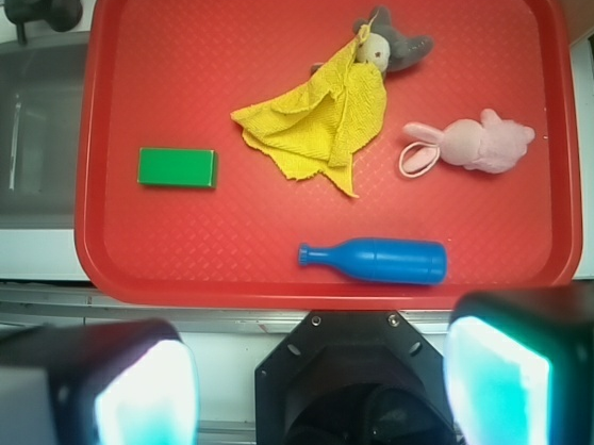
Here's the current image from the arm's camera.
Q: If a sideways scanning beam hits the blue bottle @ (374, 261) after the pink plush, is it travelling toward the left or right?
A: Left.
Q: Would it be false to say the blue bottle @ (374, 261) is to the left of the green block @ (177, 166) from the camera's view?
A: Yes.
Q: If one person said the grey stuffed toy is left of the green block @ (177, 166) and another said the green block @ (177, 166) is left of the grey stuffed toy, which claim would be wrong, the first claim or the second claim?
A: The first claim.
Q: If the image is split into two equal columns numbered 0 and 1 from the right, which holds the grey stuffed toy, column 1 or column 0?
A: Column 0.
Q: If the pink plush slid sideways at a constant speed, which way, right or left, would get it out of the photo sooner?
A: Right.
